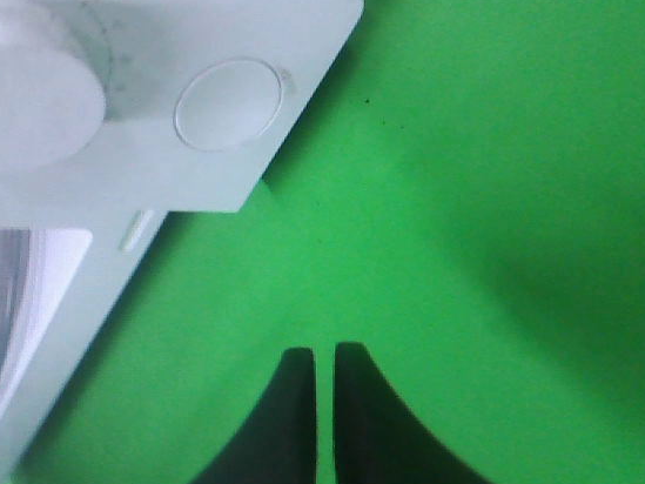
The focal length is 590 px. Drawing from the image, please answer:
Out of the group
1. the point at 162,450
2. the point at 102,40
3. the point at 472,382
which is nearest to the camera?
the point at 102,40

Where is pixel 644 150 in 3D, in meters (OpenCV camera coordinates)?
(0.072, -0.020, 0.134)

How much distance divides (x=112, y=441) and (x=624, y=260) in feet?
0.834

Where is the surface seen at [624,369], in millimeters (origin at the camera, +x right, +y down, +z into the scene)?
(68, 29, 135)

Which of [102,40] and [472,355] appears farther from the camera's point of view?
[472,355]

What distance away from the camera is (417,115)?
17.5 centimetres

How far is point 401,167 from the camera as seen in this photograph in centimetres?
17.9

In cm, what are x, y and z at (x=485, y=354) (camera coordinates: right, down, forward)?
(4.3, 3.0, 15.8)

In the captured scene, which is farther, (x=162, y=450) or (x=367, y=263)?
(x=162, y=450)

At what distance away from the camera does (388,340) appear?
0.590 feet

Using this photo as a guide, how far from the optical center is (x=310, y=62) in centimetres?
16.5

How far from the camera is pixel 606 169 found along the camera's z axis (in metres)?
0.139

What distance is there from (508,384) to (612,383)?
25mm

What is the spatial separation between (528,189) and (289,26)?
7.4 cm

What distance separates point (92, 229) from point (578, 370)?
140mm

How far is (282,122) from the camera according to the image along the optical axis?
17.5cm

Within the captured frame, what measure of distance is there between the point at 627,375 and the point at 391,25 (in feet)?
0.387

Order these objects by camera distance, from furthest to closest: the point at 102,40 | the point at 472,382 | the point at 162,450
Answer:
the point at 162,450, the point at 472,382, the point at 102,40

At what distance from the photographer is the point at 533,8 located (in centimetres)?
15.1

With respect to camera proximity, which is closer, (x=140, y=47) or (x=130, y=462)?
(x=140, y=47)

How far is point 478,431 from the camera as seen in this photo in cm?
15.8

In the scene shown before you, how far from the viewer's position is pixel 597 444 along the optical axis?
13.8 cm

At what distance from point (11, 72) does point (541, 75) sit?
12.1cm
